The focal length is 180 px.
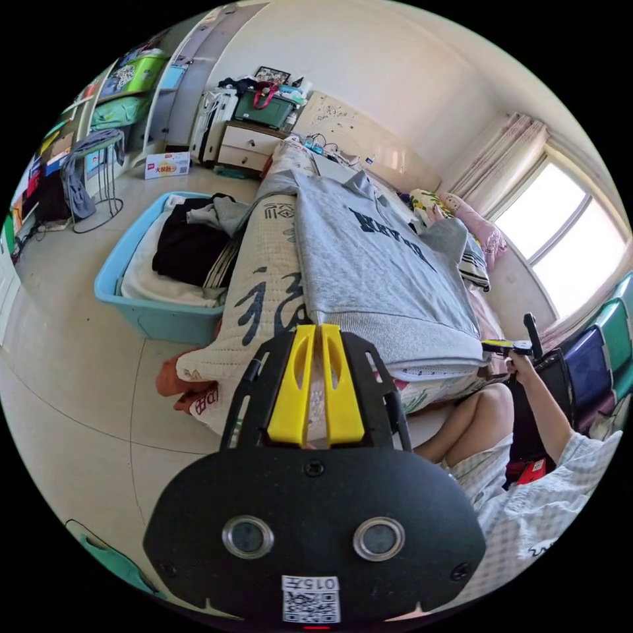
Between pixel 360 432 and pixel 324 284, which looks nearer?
pixel 360 432

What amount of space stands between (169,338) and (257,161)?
171.9 cm

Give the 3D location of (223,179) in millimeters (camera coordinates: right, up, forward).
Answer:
(-894, 1340, 1278)

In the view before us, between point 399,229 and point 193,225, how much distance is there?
74.8 centimetres

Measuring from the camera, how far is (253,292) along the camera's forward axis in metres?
0.216

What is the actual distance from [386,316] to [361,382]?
0.185 metres

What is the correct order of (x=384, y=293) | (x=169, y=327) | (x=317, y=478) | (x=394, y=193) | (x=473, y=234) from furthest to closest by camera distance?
(x=394, y=193)
(x=473, y=234)
(x=169, y=327)
(x=384, y=293)
(x=317, y=478)

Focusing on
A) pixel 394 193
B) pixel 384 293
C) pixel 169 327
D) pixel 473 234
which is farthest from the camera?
pixel 394 193

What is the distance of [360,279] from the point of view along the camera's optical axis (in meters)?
0.282

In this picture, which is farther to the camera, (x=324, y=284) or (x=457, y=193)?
(x=457, y=193)

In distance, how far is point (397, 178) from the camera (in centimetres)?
192.7

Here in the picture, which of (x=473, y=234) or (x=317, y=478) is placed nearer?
(x=317, y=478)

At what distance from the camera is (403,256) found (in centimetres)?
46.8

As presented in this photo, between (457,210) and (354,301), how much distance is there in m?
2.123

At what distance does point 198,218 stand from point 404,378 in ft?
2.212

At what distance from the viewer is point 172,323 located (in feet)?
1.313

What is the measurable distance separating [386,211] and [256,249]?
2.233 ft

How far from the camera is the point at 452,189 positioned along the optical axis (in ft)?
5.632

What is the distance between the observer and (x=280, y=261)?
247 millimetres

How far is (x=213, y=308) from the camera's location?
388mm

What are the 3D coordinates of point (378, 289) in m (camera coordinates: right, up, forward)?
(0.098, 0.053, 0.290)

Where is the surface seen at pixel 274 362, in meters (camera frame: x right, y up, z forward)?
(-0.022, -0.020, 0.090)

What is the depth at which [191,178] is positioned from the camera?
1.104 m
